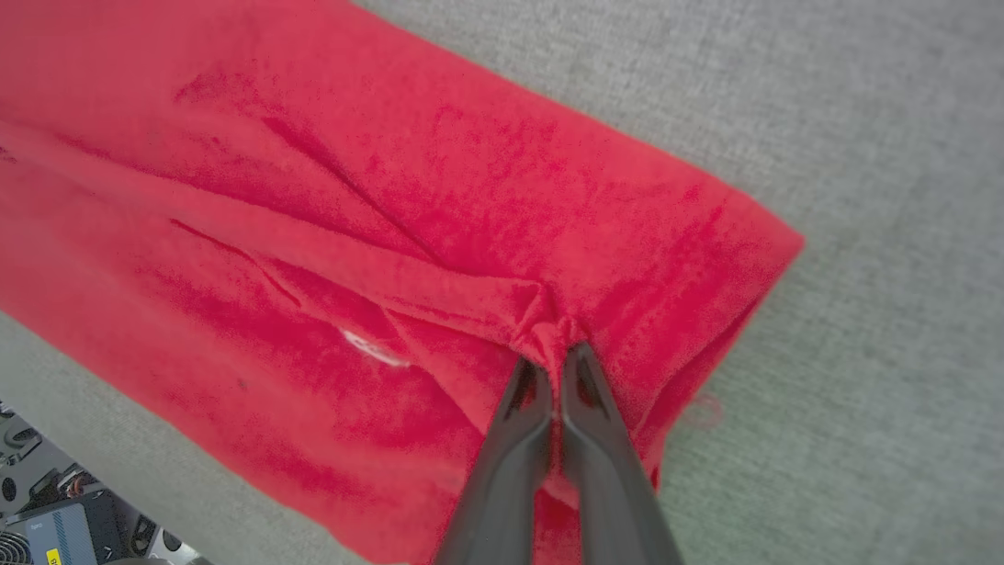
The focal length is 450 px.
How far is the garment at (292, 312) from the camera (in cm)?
13.3
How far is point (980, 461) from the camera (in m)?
0.10
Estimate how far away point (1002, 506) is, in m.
0.10
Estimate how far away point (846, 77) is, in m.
0.10
